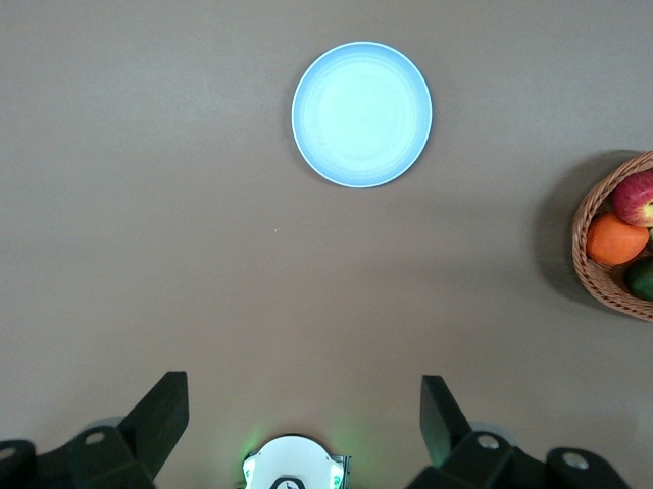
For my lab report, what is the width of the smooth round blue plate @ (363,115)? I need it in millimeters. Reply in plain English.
In reality, the smooth round blue plate @ (363,115) is 199 mm wide.
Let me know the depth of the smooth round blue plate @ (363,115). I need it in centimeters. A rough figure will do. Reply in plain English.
The smooth round blue plate @ (363,115) has a depth from the camera of 58 cm.
